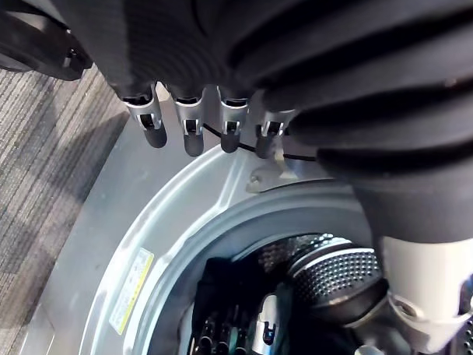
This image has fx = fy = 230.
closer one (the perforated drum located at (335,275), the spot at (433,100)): The spot at (433,100).
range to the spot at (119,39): 70 mm.
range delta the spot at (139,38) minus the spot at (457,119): 22 mm.
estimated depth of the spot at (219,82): 85 mm.
